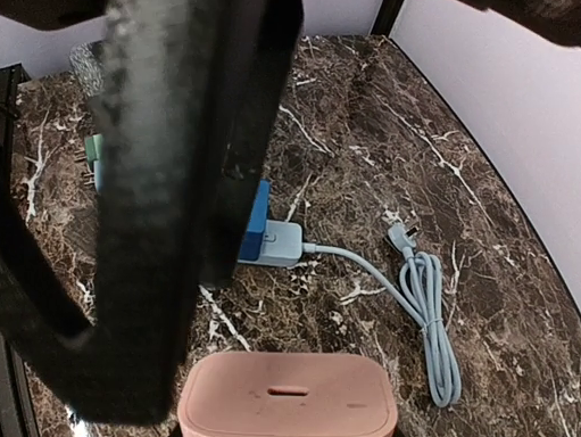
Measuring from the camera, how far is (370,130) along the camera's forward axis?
571 millimetres

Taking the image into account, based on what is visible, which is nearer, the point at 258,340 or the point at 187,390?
the point at 187,390

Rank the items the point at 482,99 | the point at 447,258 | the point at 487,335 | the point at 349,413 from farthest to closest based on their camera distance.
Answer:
1. the point at 482,99
2. the point at 447,258
3. the point at 487,335
4. the point at 349,413

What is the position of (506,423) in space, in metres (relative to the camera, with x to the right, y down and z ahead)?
(0.259, 0.241, 0.370)

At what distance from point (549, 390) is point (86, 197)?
2.090 feet

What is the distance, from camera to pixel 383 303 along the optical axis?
16.75 inches

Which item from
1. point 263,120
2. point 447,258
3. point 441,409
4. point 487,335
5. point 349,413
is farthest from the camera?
point 447,258

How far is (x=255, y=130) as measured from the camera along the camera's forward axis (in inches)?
3.60

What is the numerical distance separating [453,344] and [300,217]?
0.776ft

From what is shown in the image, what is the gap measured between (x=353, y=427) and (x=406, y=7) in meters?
0.842

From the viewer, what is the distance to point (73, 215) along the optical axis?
404 millimetres

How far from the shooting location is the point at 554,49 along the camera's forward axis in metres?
0.458

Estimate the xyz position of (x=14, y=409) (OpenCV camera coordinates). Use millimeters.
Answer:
(-271, 183, 282)

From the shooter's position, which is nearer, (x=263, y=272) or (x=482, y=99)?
(x=263, y=272)

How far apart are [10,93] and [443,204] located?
679 millimetres

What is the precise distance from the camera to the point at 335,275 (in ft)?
1.416

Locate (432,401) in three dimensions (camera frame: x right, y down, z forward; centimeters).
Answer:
(15.6, 19.7, 37.3)

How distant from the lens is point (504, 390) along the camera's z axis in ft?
1.289

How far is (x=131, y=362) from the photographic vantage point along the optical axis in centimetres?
4.8

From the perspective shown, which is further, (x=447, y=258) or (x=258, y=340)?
(x=447, y=258)

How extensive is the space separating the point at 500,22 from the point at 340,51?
29.5 centimetres

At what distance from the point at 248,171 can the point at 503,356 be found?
462 millimetres

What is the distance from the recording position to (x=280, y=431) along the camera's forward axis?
6.2 centimetres
